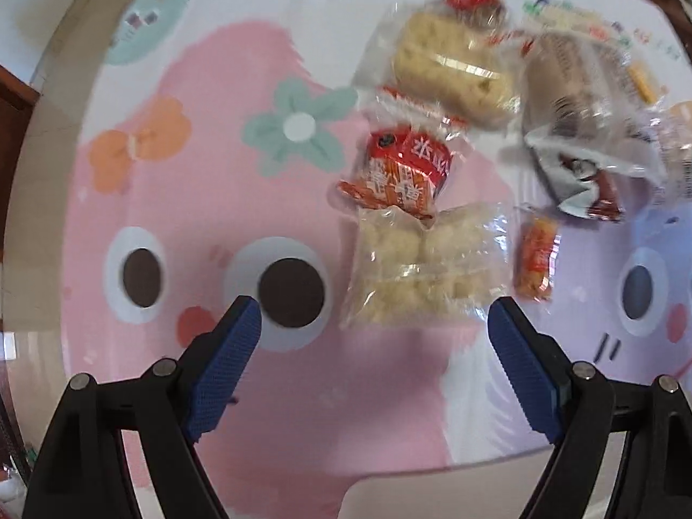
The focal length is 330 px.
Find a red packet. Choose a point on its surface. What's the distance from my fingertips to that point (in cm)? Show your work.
Where the fingertips would meet: pixel (369, 300), depth ~ 13.1 cm
Red packet: pixel (405, 172), depth ~ 16.5 cm
Forward = object depth - fingertip depth = 16.5 - 13.1 = 3.4 cm
Right of the fingertips ~ 1.8 cm
Down from the fingertips ~ -5.6 cm
Straight-line distance = sqrt(forward**2 + right**2 + down**2) = sqrt(3.4**2 + 1.8**2 + (-5.6)**2) = 6.8 cm
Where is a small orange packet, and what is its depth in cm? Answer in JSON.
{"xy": [537, 261], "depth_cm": 17.2}
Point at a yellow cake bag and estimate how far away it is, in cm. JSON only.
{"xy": [454, 70], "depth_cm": 18.3}
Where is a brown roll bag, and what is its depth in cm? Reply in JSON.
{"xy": [572, 86], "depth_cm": 16.1}
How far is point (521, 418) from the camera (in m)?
0.167
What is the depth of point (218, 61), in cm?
21.8
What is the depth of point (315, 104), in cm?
20.9
